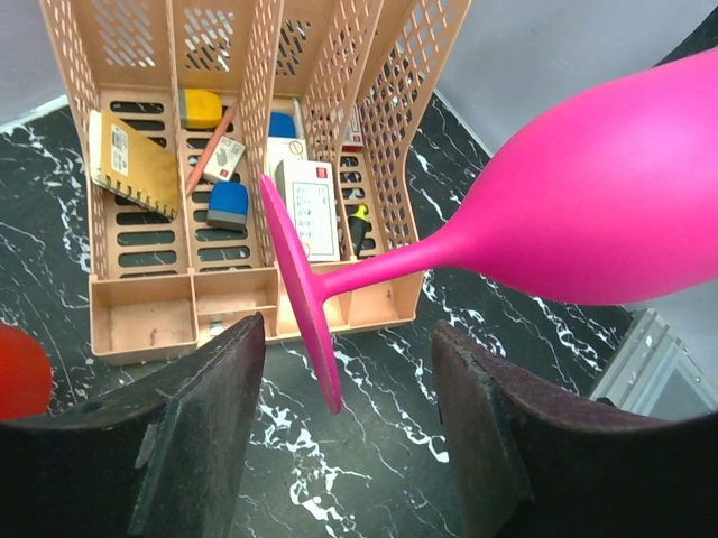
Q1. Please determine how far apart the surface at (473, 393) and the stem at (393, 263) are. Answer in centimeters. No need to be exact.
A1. Roughly 6 centimetres in a straight line.

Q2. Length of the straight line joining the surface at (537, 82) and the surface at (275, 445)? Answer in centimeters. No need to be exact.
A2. Looks like 58 centimetres.

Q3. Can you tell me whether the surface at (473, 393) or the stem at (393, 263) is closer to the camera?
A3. It looks like the surface at (473, 393) is nearer.

